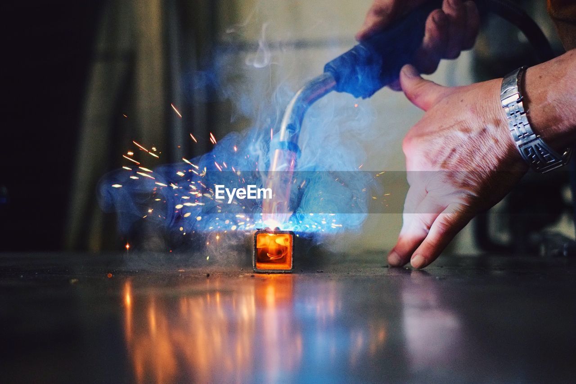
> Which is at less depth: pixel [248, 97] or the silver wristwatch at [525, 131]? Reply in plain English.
Between pixel [248, 97] and the silver wristwatch at [525, 131], the one closer to the camera is the silver wristwatch at [525, 131].
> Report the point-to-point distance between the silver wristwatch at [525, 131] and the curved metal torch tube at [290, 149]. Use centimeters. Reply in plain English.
The distance from the silver wristwatch at [525, 131] to the curved metal torch tube at [290, 149] is 19.1 cm.
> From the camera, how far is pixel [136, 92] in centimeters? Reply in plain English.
Looking through the camera, pixel [136, 92] is about 53.1 cm away.
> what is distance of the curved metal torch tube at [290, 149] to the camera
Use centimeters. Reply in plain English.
The camera is separated from the curved metal torch tube at [290, 149] by 52.1 cm.
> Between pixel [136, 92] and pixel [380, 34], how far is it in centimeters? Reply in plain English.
The straight-line distance between pixel [380, 34] and pixel [136, 92] is 21.9 cm.
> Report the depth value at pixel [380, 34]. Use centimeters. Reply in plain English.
Pixel [380, 34] sits 51.5 cm from the camera.
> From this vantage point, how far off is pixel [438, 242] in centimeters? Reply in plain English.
Pixel [438, 242] is at a depth of 47.3 cm.
